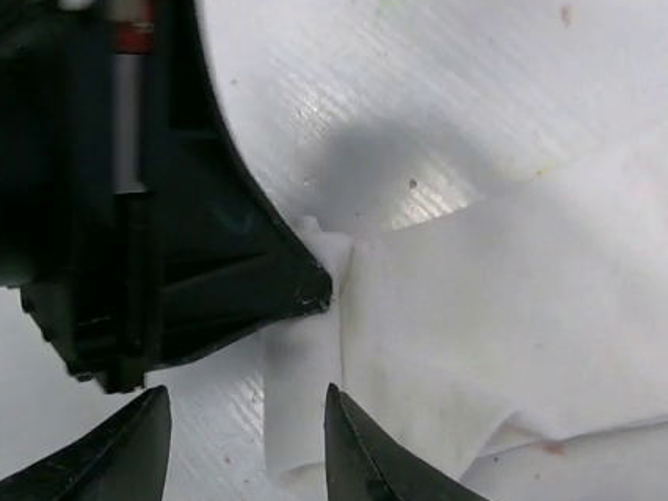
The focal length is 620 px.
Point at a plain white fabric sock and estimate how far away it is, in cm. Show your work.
Position in the image: (579, 304)
Edge pixels: (534, 180), (597, 431)
Span in pixels = sqrt((597 - 534)^2 + (431 - 180)^2) = 259 px
Actual span: about 8.5 cm
Depth = focal length * actual span / span in pixels = 620 * 8.5 / 259 = 20.3 cm
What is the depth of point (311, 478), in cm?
23.0
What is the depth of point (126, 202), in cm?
13.6
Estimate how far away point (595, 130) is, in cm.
20.1
